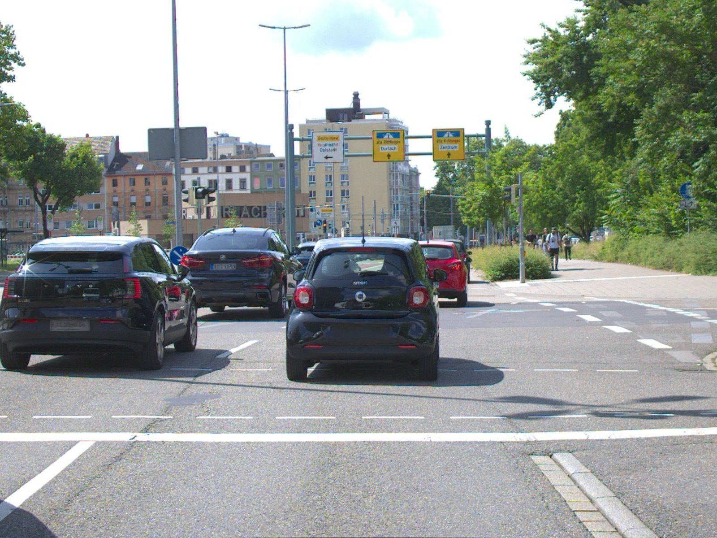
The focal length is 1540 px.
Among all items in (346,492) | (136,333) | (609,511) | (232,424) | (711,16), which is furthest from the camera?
(711,16)

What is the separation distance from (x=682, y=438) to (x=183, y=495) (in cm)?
425

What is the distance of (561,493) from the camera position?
31.0 ft

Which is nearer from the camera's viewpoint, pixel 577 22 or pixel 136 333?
pixel 136 333

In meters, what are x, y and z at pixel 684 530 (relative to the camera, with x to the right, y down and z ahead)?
(1.69, 1.35, 7.97)

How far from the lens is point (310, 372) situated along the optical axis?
16112 millimetres

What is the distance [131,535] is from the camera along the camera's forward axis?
8.00 metres

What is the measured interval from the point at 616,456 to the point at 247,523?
359cm

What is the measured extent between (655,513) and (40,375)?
32.3 feet

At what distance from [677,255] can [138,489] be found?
47.7 metres

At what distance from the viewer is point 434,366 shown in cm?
1603

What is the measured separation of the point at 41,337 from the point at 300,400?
3.54 metres

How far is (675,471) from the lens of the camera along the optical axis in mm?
10048

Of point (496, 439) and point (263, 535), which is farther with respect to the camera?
point (496, 439)

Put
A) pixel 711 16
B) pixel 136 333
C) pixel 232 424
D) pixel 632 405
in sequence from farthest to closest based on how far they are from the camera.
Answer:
pixel 711 16 → pixel 136 333 → pixel 632 405 → pixel 232 424

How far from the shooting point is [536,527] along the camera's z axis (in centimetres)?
834

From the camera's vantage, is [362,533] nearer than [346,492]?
Yes

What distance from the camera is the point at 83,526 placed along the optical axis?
27.0ft

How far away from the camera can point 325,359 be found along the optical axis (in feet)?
52.3

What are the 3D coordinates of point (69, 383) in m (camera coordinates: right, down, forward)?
(-3.03, 1.20, 16.13)

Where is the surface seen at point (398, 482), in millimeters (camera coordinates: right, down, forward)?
(253, 1348, 9796)

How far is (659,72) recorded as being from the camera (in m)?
53.9

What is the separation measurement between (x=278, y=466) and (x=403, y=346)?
5.49 meters
